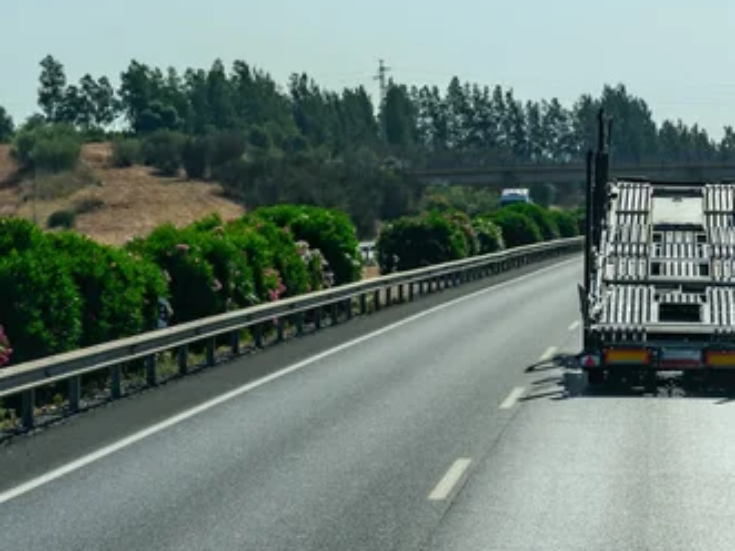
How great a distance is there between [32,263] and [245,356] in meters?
6.21

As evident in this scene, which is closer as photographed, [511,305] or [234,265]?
[234,265]

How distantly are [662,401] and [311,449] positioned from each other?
18.9 ft

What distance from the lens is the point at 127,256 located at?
22.7 meters

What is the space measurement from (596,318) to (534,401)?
59.2 inches

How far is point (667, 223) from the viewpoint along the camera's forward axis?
21.3 meters

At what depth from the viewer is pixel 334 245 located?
37.9 m

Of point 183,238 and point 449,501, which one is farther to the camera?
point 183,238

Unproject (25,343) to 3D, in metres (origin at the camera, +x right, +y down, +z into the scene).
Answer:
(-4.09, 0.81, 18.50)

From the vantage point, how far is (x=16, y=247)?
1977 centimetres

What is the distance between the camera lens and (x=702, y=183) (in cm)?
2228

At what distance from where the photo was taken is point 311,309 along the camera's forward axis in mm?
31272

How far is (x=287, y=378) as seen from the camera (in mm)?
20770

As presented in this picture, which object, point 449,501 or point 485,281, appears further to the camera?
point 485,281

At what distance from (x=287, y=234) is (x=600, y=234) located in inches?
538

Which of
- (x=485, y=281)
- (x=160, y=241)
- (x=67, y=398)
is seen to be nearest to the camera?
(x=67, y=398)

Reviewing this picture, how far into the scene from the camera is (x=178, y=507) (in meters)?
11.4

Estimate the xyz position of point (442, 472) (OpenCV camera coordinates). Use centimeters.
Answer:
(63, 165, 1297)

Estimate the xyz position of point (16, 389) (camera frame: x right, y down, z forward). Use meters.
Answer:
(-3.47, 1.13, 15.28)

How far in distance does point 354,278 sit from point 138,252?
13.0m

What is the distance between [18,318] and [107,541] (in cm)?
873

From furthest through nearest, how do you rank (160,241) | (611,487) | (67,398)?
(160,241) → (67,398) → (611,487)

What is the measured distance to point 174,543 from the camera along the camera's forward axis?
33.1 ft
